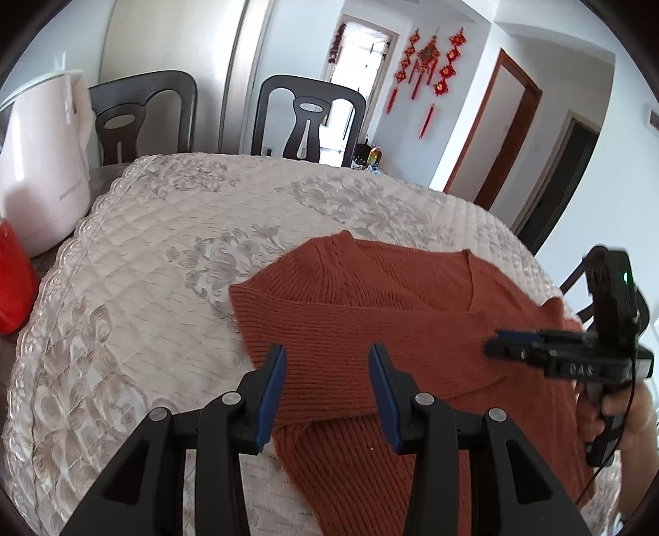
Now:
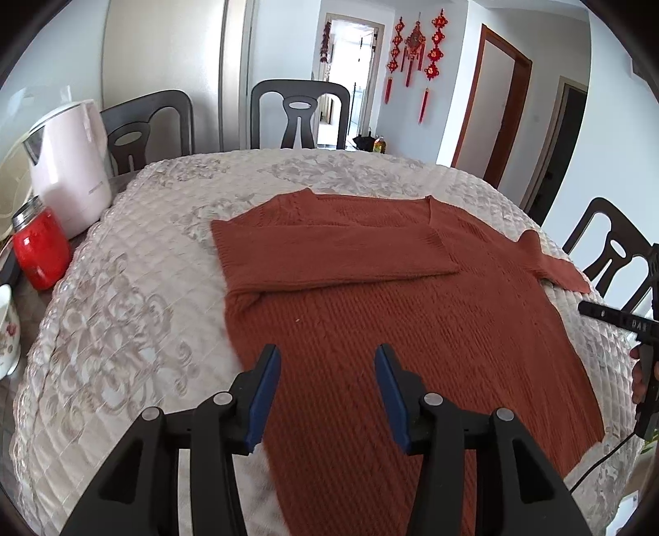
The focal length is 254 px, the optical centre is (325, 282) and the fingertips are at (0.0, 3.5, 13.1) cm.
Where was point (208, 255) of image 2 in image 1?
[229, 332]
